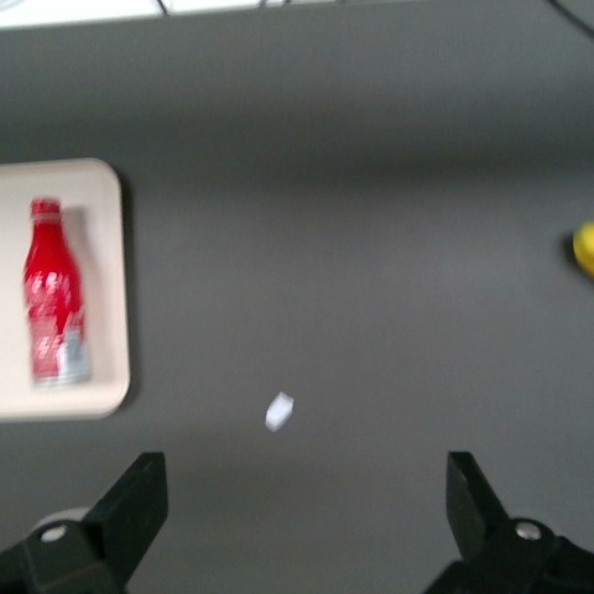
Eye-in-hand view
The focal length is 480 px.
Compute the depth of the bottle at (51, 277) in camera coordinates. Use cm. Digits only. 48.4
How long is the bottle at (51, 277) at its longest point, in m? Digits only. 0.196
